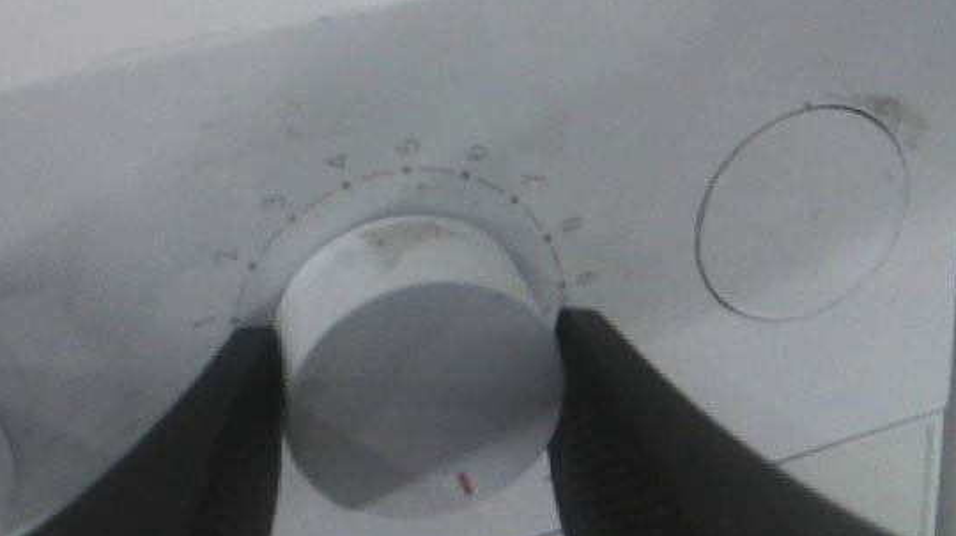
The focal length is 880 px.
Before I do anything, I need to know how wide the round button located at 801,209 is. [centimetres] Close to 3.5 cm.
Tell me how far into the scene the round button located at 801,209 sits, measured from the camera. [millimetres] It's roughly 133 mm from the lens.
